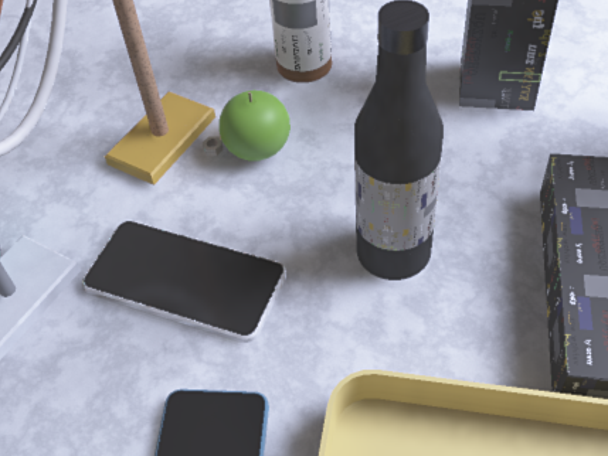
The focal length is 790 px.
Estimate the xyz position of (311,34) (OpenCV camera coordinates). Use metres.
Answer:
(0.007, -0.178, 0.716)

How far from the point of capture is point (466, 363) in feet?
1.865

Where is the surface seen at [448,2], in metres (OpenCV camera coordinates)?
(0.154, -0.240, 0.825)

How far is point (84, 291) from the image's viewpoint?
62.8cm

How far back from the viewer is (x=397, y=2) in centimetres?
45.8

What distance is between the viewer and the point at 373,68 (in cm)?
76.7

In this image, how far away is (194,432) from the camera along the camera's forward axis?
0.542 metres

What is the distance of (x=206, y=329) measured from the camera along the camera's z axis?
59.5 centimetres

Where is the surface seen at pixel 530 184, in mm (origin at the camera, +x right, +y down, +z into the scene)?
(193, -37, 665)

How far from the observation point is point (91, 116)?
750mm

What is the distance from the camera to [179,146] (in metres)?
0.700

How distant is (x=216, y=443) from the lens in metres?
0.536
